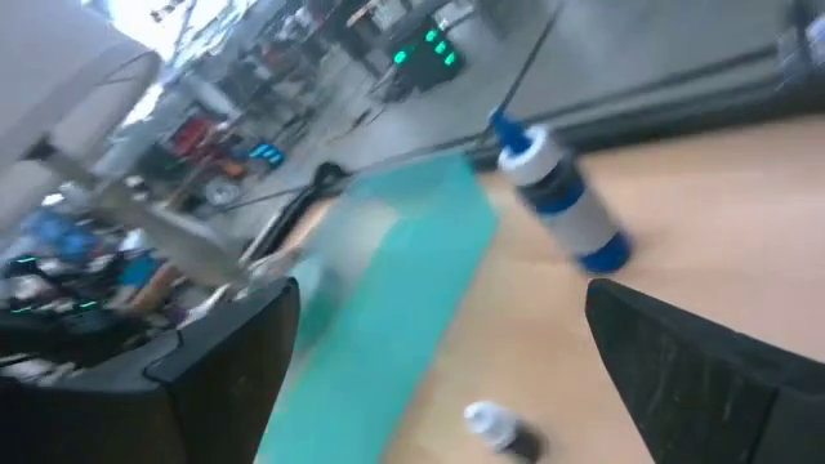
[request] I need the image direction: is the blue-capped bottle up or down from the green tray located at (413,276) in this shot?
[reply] up
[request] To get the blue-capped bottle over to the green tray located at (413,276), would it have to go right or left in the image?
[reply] left
